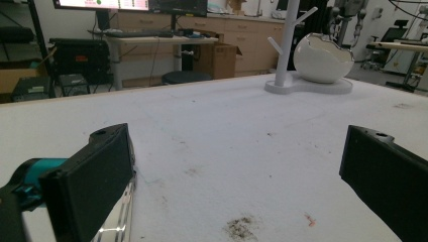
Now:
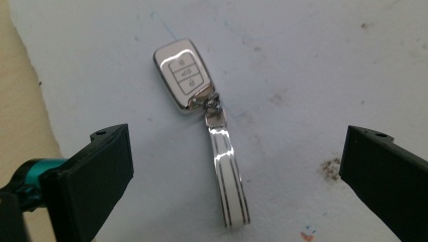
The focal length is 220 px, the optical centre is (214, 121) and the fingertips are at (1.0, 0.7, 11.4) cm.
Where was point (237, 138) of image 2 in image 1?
[144, 198]
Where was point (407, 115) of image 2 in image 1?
[310, 186]
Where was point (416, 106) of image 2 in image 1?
[317, 180]
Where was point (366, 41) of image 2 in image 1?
[271, 142]
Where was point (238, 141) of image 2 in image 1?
[144, 201]
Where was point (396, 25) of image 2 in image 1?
[293, 135]
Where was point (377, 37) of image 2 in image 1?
[279, 140]
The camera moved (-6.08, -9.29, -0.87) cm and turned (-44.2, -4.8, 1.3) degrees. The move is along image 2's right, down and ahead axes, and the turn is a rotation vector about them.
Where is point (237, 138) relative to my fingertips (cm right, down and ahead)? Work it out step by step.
Same point in image 1: (144, 198)
Lens distortion: small
With the camera's turn undone = (144, 198) rotated by (44.2, 4.8, -1.3) degrees = (162, 20)
Shift in y = 20 - 138 = -118 px
Pixels from centre = 20 - 121 = -101 px
Depth = (focal length * move down - pixels from centre * move ahead) / shift = (220 * (-9.29) - (-101) * (-0.87)) / (-118) = (-2043.8 - 87.87) / (-118) = -2131.67 / (-118) = 18.1 cm
Right of the camera = (x - centre x) * depth / focal length = (237 - 214) * 18.1 / 220 = 1.9 cm
Down from the camera = (y - centre y) * depth / focal length = (138 - 121) * 18.1 / 220 = 1.4 cm
Offset = (right, down, depth) - fingertips = (1.9, 1.4, 18.1) - (1.0, 0.7, 11.4) = (0.9, 0.7, 6.7) cm
Is that point where the fingertips would close? no
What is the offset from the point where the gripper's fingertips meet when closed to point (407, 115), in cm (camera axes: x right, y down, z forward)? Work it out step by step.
Same point in image 1: (310, 186)
Lens distortion: small
With the camera's turn undone = (310, 186) rotated by (44.2, 4.8, -1.3) degrees = (343, 1)
Shift in y = 1 - 115 = -114 px
Pixels from centre = 1 - 121 = -120 px
Depth = (focal length * move down - pixels from centre * move ahead) / shift = (220 * (-9.29) - (-120) * (-0.87)) / (-114) = (-2043.8 - 104.4) / (-114) = -2148.2 / (-114) = 18.8 cm
Right of the camera ~ 16.7 cm
Down from the camera ~ -0.5 cm
Offset = (right, down, depth) - fingertips = (16.7, -0.5, 18.8) - (1.0, 0.7, 11.4) = (15.7, -1.2, 7.4) cm
Is that point where the fingertips would close? no
